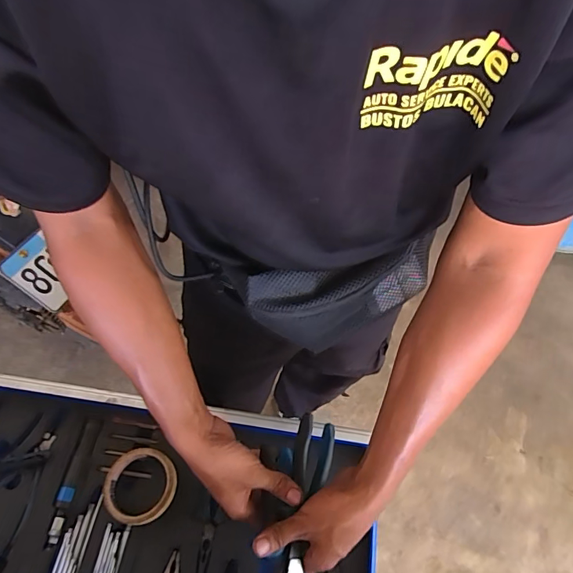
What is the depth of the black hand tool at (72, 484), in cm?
58.9
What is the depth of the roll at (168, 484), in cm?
57.2
